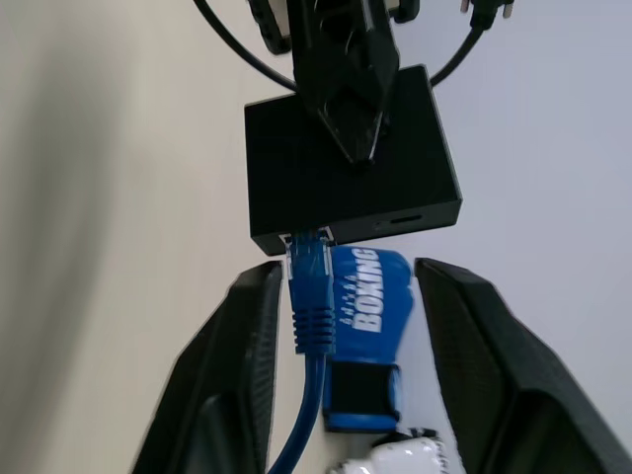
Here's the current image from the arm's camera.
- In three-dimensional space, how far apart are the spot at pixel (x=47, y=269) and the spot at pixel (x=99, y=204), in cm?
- around 4.5 centimetres
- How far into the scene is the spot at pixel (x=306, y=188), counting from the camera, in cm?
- around 11.2 centimetres
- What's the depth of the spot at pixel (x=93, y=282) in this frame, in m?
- around 0.185 metres
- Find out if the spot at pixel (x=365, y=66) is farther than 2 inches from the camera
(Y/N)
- Y
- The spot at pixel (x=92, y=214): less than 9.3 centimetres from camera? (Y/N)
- N
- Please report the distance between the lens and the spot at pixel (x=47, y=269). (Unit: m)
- around 0.165 metres
